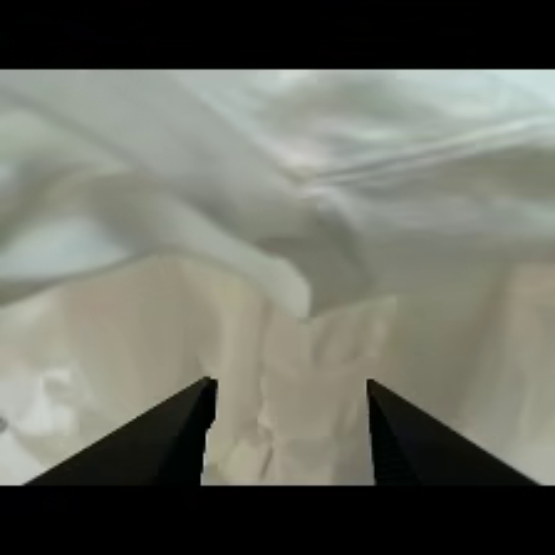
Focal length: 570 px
Operator: what is distance between point 132,424 and point 449,358
Use m. Tell me briefly.
Robot: approx 0.202 meters
Operator: Need the closer of point 132,424 and point 449,358 to the camera. Tell me briefly.
Robot: Point 132,424 is nearer.
Operator: From the camera, how far is point 167,467 in m? Tell me briefly.
Robot: About 0.123 meters.
Operator: Roughly how far is point 167,467 from point 447,355 in the actual scene in m? Tell me briefly.
Robot: Around 0.202 meters, point to point.
Operator: Estimate how far from the lens point 172,439 is. Use m. Tell me briefly.
Robot: It's 0.126 meters away.
Operator: How far is point 447,355 from me, looking through this camera in m? Tell me briefly.
Robot: 0.287 meters.
Operator: Give me the depth of point 432,390. Use m. Tell me briefly.
Robot: It's roughly 0.288 meters from the lens.
